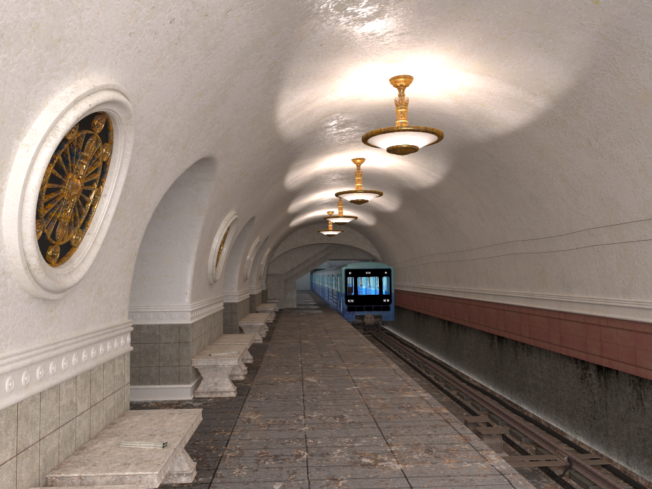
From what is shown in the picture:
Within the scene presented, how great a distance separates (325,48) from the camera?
5.50m

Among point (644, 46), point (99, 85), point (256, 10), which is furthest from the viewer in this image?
point (644, 46)

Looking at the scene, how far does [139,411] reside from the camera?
453cm

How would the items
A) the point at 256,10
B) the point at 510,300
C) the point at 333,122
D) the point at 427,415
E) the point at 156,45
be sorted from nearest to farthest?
1. the point at 156,45
2. the point at 256,10
3. the point at 427,415
4. the point at 333,122
5. the point at 510,300

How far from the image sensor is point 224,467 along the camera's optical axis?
4672mm

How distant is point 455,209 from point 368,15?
790 centimetres

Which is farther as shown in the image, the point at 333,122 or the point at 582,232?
the point at 333,122

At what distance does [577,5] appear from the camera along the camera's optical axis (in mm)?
4767

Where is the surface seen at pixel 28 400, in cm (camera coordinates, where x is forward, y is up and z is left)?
(291, -80, 153)

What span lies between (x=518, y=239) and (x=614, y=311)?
115 inches

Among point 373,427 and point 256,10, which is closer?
point 256,10

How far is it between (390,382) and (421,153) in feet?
14.7

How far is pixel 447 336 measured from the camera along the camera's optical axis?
632 inches

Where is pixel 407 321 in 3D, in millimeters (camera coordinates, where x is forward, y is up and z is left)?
(21946, -3007, -3155)

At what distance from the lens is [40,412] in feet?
9.98

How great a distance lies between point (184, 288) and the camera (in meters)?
7.39

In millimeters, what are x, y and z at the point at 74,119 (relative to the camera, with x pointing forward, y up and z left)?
(2672, 592, 1189)

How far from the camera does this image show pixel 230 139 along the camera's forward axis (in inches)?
239

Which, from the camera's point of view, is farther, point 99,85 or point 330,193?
point 330,193

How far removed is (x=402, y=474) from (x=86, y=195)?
313 cm

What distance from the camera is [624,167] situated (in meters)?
6.38

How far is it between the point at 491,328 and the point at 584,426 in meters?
3.81

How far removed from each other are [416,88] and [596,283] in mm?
3670
